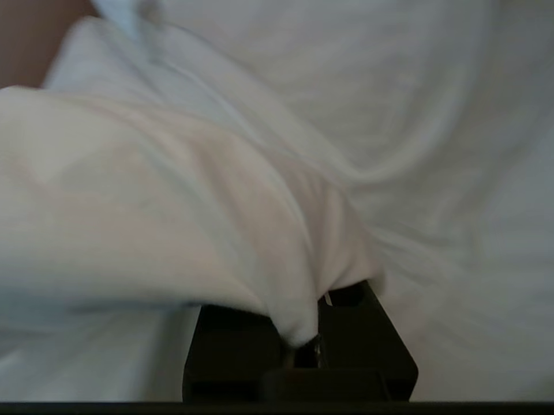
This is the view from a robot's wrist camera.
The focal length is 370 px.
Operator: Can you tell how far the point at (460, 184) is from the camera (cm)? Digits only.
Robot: 36.6
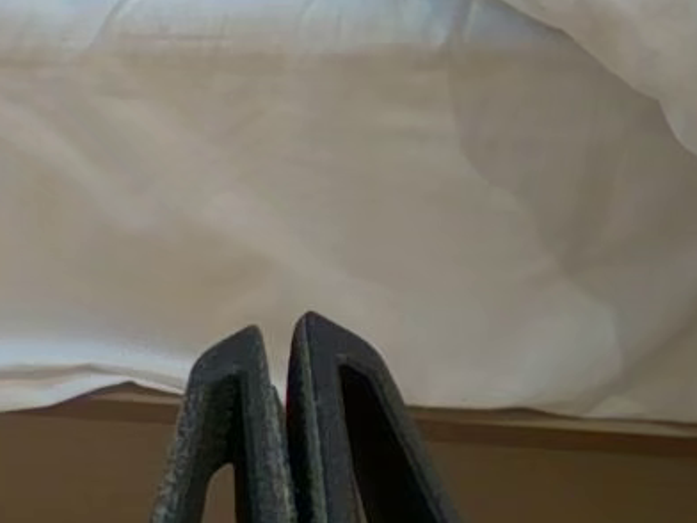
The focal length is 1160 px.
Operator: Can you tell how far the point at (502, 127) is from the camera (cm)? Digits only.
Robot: 64.9
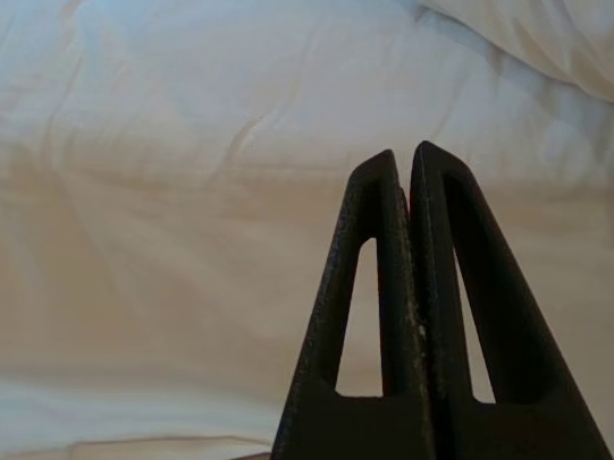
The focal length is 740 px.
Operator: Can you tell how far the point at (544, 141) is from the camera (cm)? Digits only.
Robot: 36.3
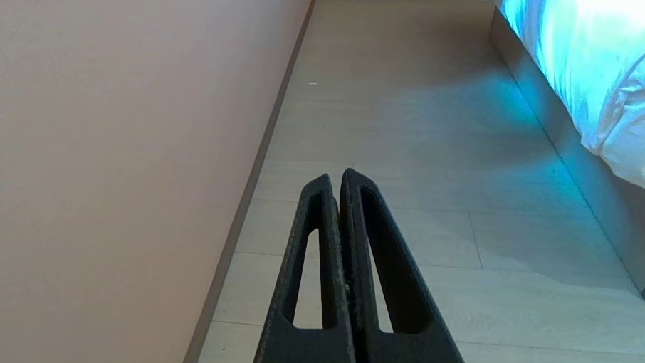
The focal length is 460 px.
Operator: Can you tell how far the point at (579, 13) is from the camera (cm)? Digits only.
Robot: 93.2
